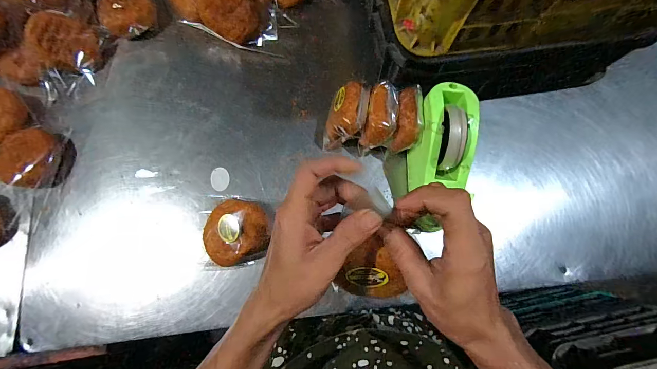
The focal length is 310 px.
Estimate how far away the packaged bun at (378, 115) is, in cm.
48.5
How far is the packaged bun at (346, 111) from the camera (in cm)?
49.0
